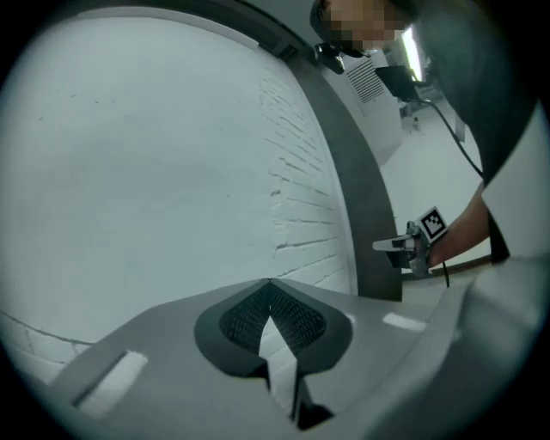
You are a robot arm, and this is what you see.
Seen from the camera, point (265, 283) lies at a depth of 0.10 metres.
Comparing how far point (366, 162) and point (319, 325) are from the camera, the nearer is point (319, 325).
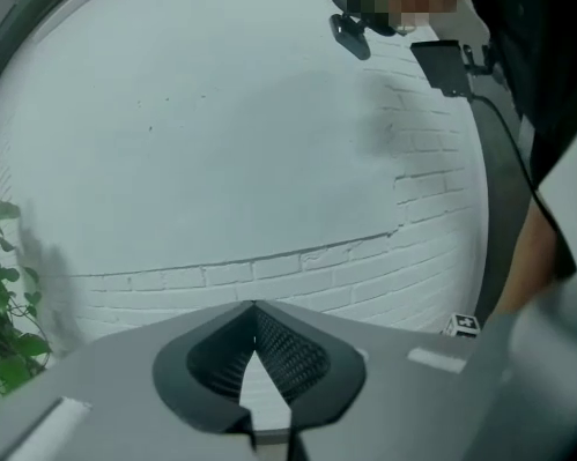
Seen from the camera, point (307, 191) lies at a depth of 0.39 metres.
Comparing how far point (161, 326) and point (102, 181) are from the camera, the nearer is point (161, 326).
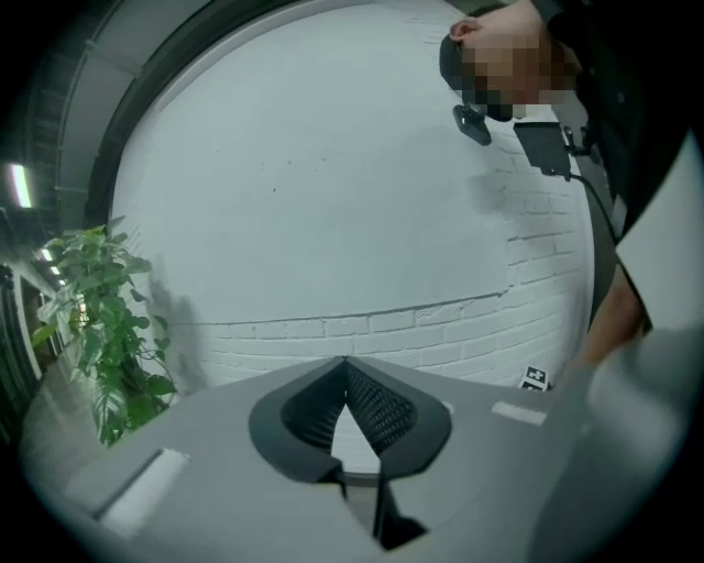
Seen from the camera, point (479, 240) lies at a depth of 0.35 metres.
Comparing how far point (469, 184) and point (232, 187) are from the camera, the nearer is point (469, 184).
